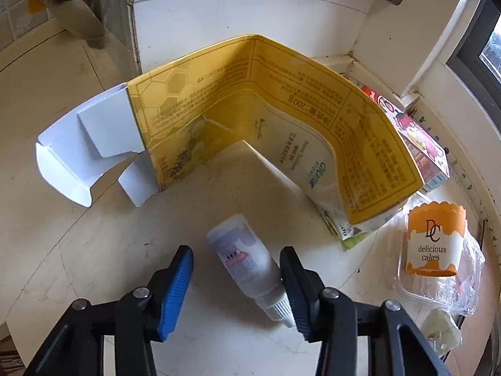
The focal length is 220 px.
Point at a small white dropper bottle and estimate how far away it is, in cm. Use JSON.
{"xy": [243, 258], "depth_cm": 10.5}
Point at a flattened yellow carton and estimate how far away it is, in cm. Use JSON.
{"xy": [261, 110], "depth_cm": 12.4}
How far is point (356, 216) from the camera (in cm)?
9.3
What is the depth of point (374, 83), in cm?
21.2
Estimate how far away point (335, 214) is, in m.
0.13
